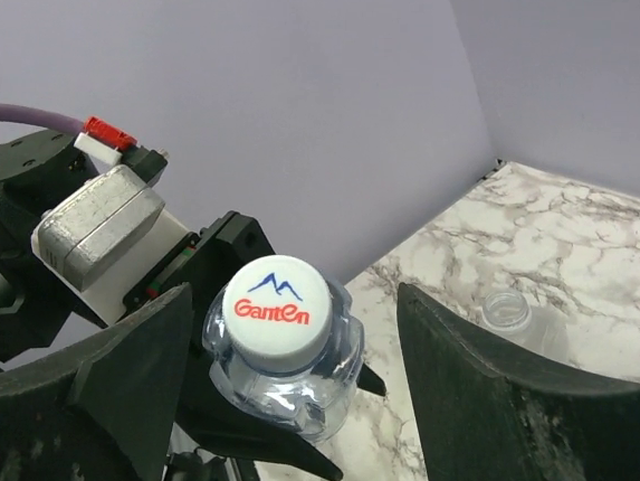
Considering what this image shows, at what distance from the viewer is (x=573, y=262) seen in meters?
0.654

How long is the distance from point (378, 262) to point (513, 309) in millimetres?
470

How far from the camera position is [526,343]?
0.382m

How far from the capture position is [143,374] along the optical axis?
106 mm

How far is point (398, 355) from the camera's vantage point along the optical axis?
674 mm

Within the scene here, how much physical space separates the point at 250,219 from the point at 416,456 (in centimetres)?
46.1

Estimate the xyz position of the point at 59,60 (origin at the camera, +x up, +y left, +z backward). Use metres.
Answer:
(0.232, 0.337, -0.552)

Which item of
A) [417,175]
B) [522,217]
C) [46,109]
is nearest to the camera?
[46,109]

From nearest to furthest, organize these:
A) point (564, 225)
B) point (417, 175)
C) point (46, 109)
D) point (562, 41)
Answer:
point (46, 109)
point (562, 41)
point (564, 225)
point (417, 175)

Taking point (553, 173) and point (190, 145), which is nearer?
point (190, 145)

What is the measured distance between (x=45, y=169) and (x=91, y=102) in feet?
1.439

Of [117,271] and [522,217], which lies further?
[522,217]

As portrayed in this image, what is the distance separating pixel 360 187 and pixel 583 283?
0.393m

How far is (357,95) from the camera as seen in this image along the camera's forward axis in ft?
2.461

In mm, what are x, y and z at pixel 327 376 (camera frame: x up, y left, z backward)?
(-44, -2, -141)

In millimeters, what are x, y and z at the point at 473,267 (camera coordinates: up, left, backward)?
(-46, -255, -734)

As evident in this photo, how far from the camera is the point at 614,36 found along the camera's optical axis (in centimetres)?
56.6

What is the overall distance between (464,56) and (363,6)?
232 mm

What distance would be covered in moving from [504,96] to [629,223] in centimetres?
30.5

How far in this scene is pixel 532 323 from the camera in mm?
380

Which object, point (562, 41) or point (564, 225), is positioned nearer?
point (562, 41)

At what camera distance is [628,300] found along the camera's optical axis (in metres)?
0.574

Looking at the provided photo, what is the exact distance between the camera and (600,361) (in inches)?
21.08
